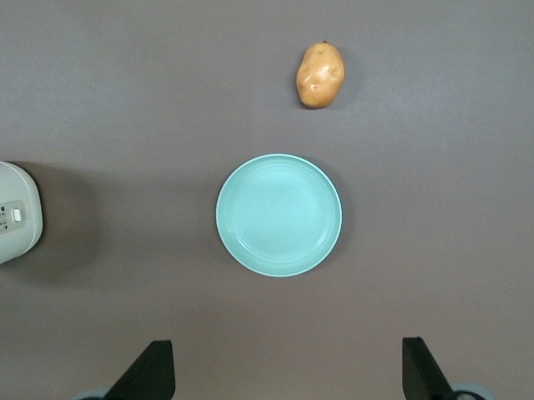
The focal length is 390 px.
- I'm curious how wide the orange-brown potato is. [cm] Round it.
- 7 centimetres
- Estimate depth: the orange-brown potato. [cm] Round it.
- 54 centimetres
- Set the gripper width for the pale green plate: how wide is it, in cm? Round it.
- 20 centimetres
- need distance the pale green plate seen at (279, 216) to the button seen at (17, 217)
[cm] Round it.
- 39 centimetres
